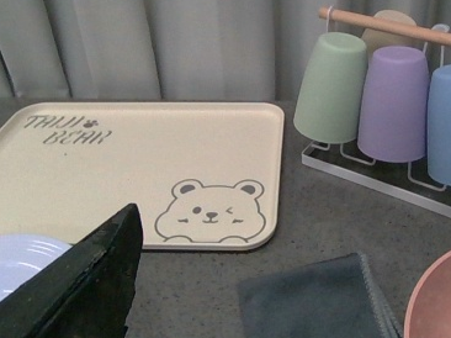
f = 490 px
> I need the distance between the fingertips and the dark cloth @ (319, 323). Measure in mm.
Approximately 346 millimeters
